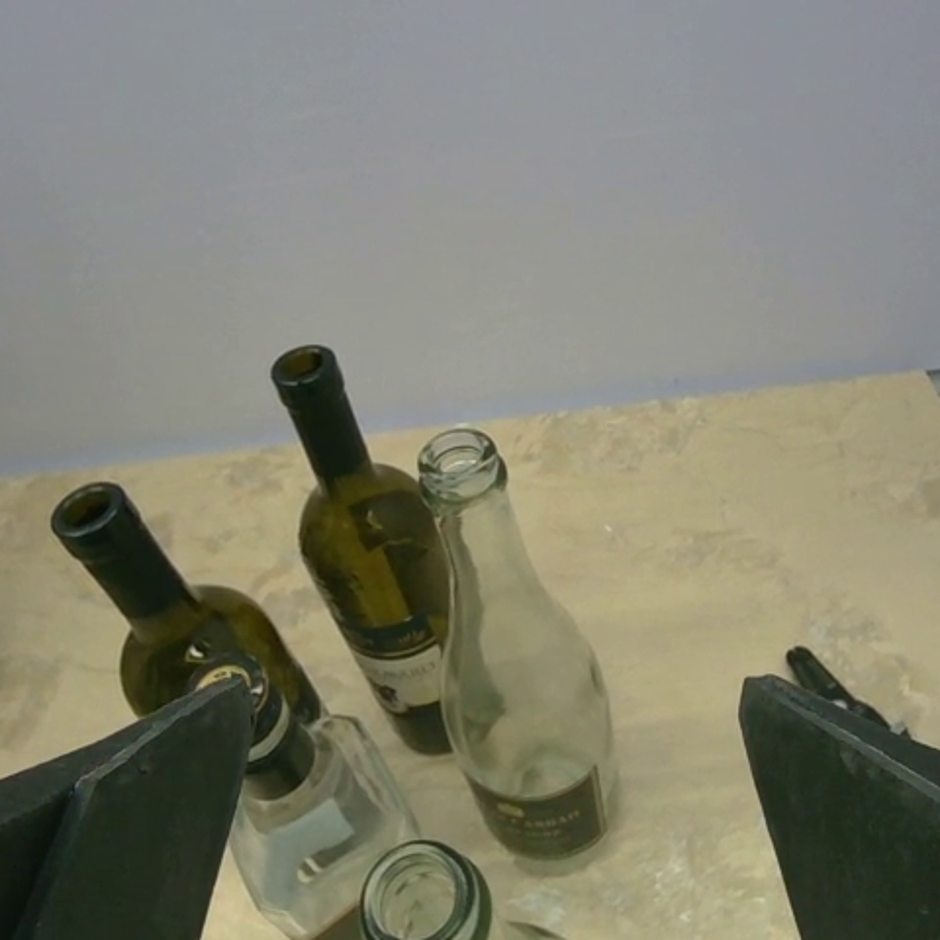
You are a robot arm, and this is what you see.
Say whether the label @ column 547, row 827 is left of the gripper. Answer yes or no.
No.

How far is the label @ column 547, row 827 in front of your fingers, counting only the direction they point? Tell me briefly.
Still 4.7 inches.

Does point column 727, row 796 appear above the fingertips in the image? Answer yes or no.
No.

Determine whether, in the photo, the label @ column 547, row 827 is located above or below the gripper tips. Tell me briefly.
In the photo, the label @ column 547, row 827 is below the gripper tips.

